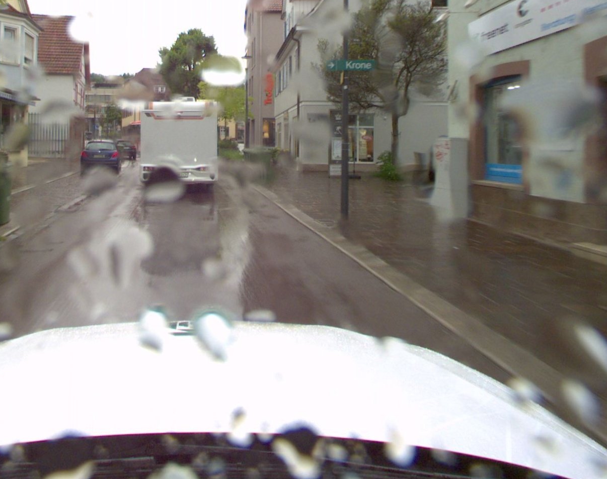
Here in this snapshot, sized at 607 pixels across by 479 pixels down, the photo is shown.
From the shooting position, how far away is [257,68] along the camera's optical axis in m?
36.9

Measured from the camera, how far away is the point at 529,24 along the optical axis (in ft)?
25.7

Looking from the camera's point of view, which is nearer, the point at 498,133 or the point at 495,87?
the point at 495,87

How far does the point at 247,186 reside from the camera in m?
15.4

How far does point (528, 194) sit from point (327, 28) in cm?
1517

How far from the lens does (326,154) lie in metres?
22.1

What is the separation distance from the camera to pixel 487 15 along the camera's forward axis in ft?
29.2

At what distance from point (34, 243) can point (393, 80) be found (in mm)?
14909

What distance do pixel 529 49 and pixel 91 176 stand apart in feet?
49.7

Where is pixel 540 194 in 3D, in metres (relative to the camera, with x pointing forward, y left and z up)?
(8.11, -3.27, 0.72)

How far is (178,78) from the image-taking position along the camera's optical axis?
34934mm

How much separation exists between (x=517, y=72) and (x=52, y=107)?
2957cm

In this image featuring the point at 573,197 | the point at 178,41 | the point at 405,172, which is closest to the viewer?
the point at 573,197

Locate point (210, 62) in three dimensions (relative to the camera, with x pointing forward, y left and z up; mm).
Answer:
(34893, 6953, 13048)

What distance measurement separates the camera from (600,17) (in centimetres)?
661

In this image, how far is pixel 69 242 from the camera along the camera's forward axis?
6.73 metres

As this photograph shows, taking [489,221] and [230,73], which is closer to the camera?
[489,221]

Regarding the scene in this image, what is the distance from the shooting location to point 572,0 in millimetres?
6974

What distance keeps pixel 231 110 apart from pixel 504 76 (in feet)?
73.6

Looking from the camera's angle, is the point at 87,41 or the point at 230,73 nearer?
the point at 230,73

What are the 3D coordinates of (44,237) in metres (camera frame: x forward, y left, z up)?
(7.06, 4.02, -0.06)

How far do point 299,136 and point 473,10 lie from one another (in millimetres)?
13839

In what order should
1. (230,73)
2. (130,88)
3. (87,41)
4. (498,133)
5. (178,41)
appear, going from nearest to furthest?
(498,133)
(230,73)
(87,41)
(178,41)
(130,88)
